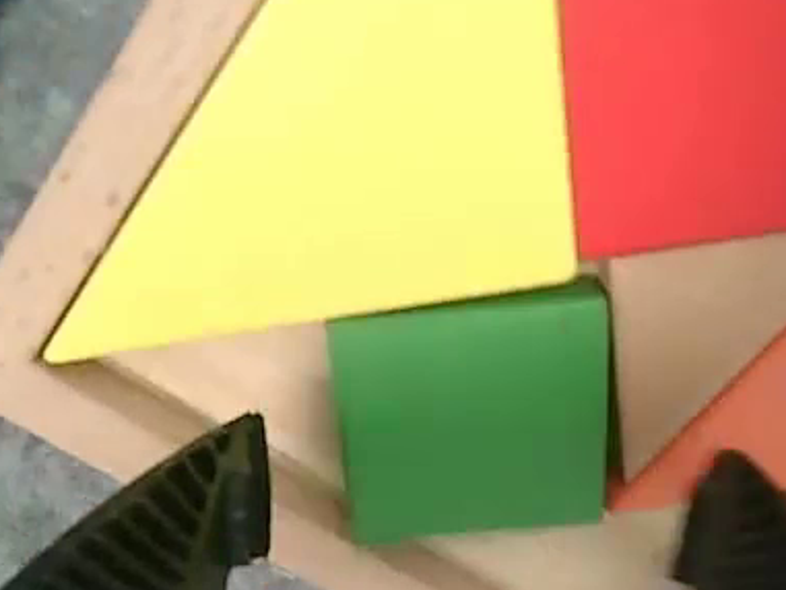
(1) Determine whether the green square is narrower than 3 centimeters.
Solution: No
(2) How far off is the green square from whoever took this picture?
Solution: I'd estimate 14.1 centimeters.
